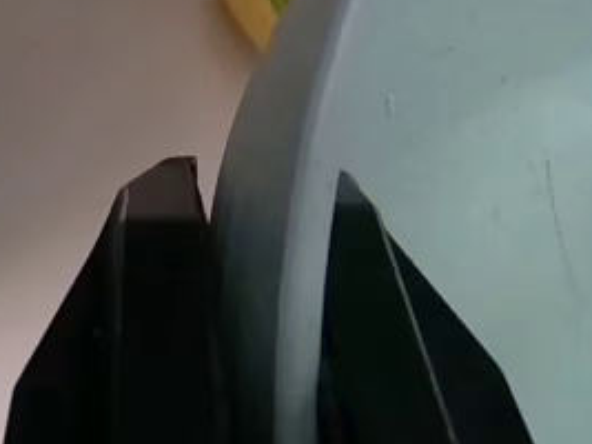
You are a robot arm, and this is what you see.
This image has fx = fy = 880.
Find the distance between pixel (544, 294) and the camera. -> 5.5 in
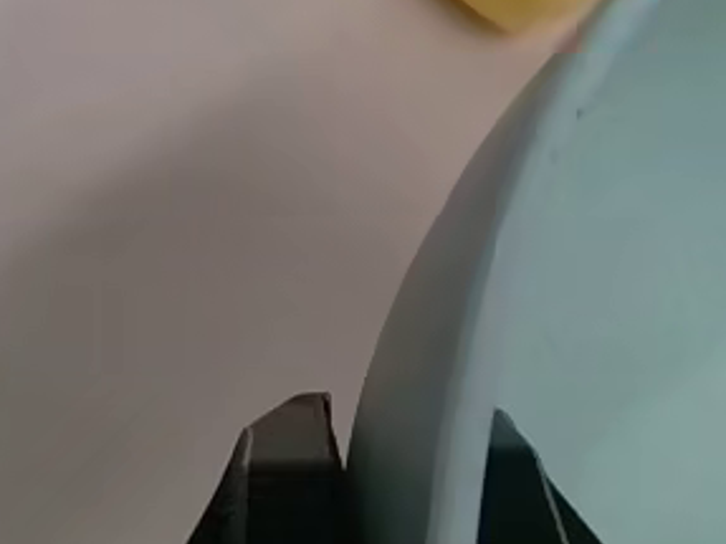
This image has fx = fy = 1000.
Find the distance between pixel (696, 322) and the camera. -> 5.1 in
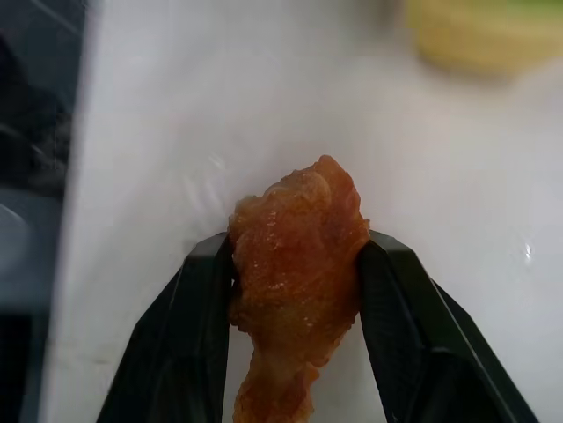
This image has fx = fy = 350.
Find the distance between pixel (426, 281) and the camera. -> 2.7 in
